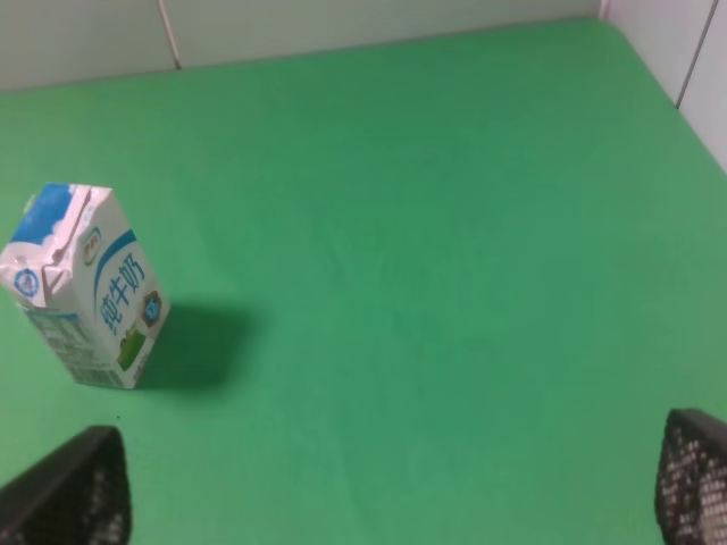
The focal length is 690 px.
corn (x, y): Not visible.
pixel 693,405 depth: 0.397 m.
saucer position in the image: No saucer in this image.
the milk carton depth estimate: 0.363 m.
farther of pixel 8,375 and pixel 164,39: Pixel 164,39.
